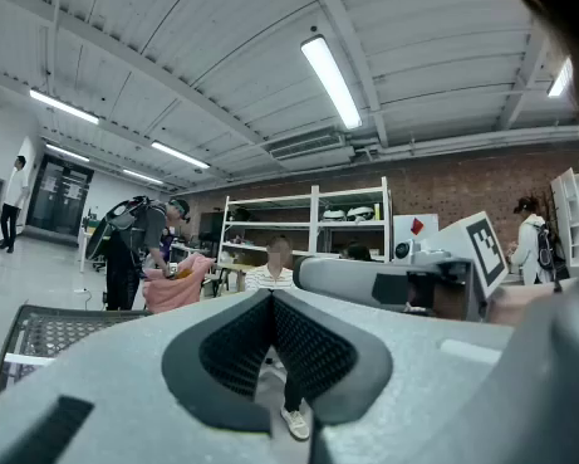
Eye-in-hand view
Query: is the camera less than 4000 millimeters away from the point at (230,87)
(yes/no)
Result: Yes
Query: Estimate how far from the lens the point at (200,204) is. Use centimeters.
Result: I'd say 557.4 centimeters.
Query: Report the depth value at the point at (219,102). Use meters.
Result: Approximately 2.174 meters.
